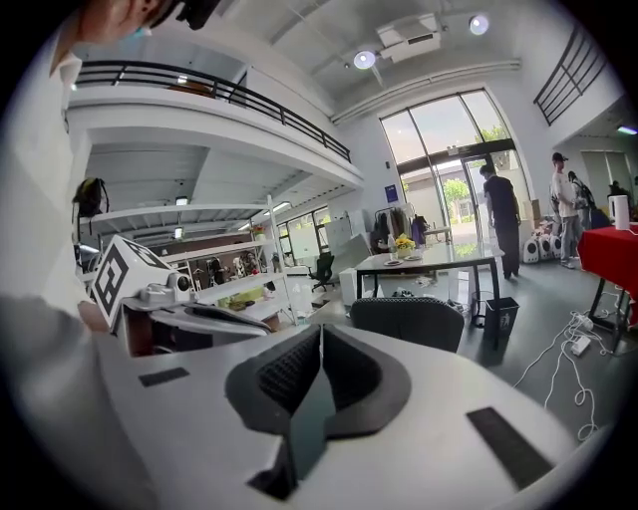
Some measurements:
**Question:** what depth is the chair near (409, 322) at
A rough figure will do.
**Answer:** The chair near (409, 322) sits 0.4 m from the camera.

**Question:** Which sits in front relative to the camera, the point at (384, 294) or the point at (372, 249)?
**Answer:** The nearer to the camera, of the point at (384, 294) and the point at (372, 249), is the point at (384, 294).

**Question:** Straight-line distance, the point at (420, 190) to the chair near (409, 322)? A rough figure will do.
**Answer:** The direct distance between the point at (420, 190) and the chair near (409, 322) works out to 4.5 m.

**Question:** Does the camera see the point at (420, 190) at a greater distance than the point at (303, 218)?
**Answer:** no

**Question:** depth from camera for the point at (425, 175)
A rough figure will do.
**Answer:** Measured from the camera, the point at (425, 175) is 3.5 m away.

**Question:** Could you estimate how far the point at (407, 153) is from the camera? A rough figure will do.
**Answer:** The point at (407, 153) is at a depth of 3.6 m.

**Question:** Say the depth of the point at (316, 195). A rough figure will do.
**Answer:** Relative to the camera, the point at (316, 195) sits at a depth of 5.1 m.

